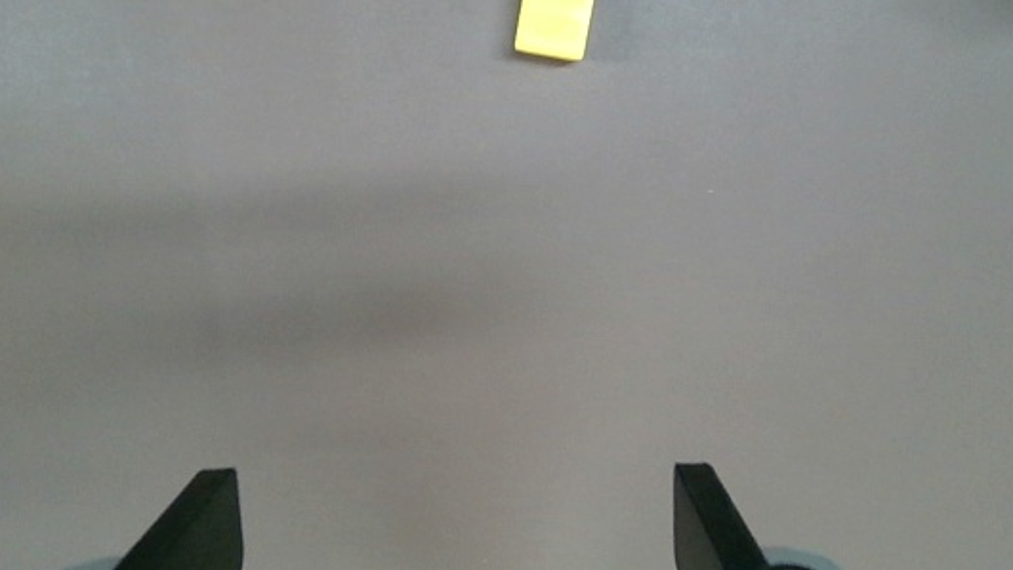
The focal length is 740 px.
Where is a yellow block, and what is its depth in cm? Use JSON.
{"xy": [554, 12], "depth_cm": 51.8}
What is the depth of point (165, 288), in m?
0.606
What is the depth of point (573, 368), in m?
0.612
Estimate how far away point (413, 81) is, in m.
0.571
